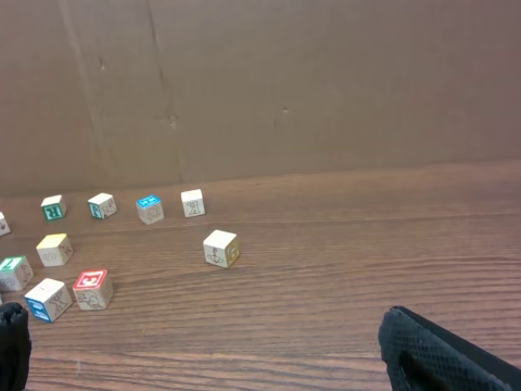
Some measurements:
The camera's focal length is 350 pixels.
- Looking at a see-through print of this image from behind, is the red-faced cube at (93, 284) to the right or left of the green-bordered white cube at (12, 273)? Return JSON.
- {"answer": "left"}
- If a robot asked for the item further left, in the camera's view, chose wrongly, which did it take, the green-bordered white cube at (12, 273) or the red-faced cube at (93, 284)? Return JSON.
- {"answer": "the red-faced cube"}
